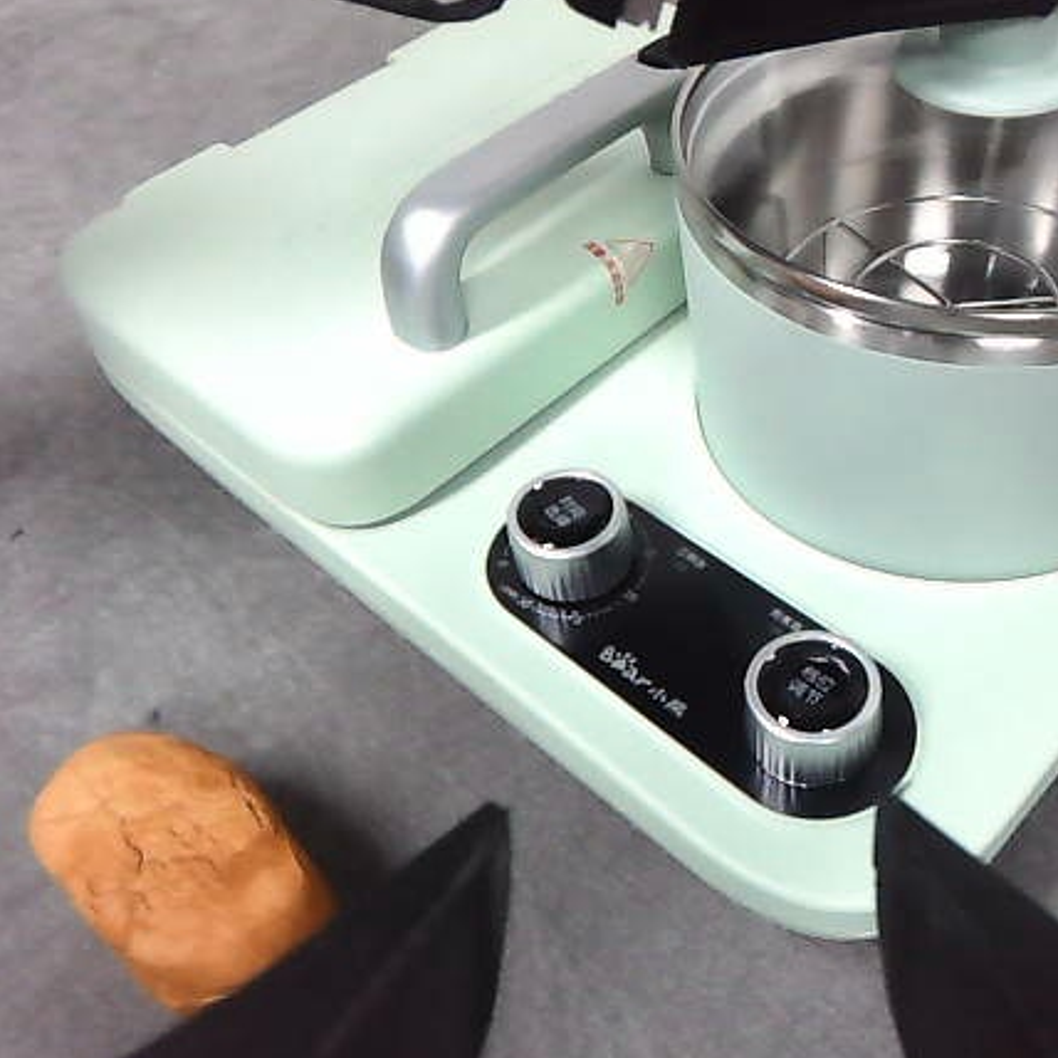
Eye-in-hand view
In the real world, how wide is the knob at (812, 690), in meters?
approximately 0.031 meters
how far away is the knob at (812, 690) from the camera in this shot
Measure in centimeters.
approximately 26.7 centimeters
